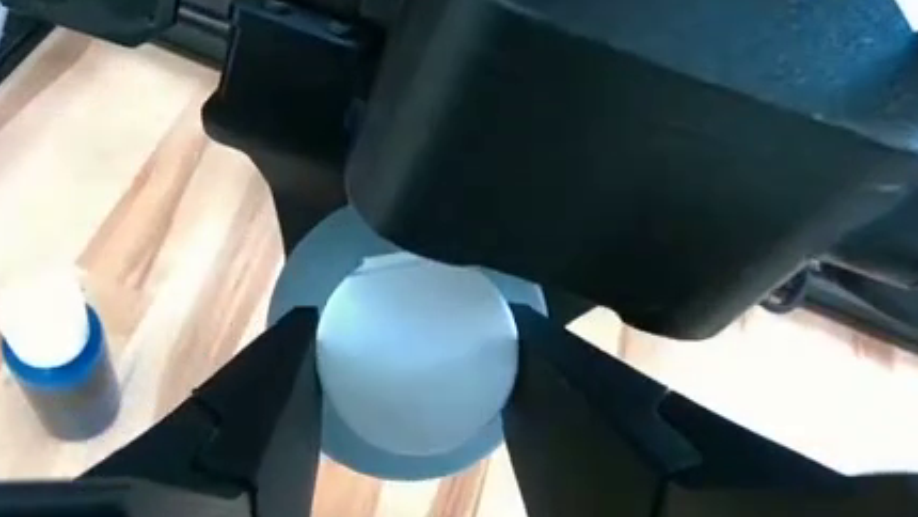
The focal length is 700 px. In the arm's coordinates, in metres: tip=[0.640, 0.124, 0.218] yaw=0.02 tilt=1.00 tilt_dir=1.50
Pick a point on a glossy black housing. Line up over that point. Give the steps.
Glossy black housing: pixel (641, 99)
Spot straight below the gripper: (425, 341)
Gap right in the image ≈ 0.004 m
Gap up in the image ≈ -0.009 m, after correcting for the viewing angle (in raw pixels, the point is above the landing spot)
Image right, in the arm's axes = (cos(yaw), sin(yaw)) = (cos(0.02), sin(0.02)) = (1.000, 0.020)
Image up, in the arm's axes = (-sin(yaw), cos(yaw)) = (-0.020, 1.000)
Move = gap right × image right + gap up × image up = 0.004 × (1.000, 0.020) + (-0.009) × (-0.020, 1.000) = (0.004, -0.009) m
New position = tip + move = (0.640, 0.124) + (0.004, -0.009) = (0.644, 0.115) m
Length of the move = √(0.004² + (-0.009)²) = 0.010 m
Lined up to begin with (within 0.02 m)? 0.010 < 0.02, so yes
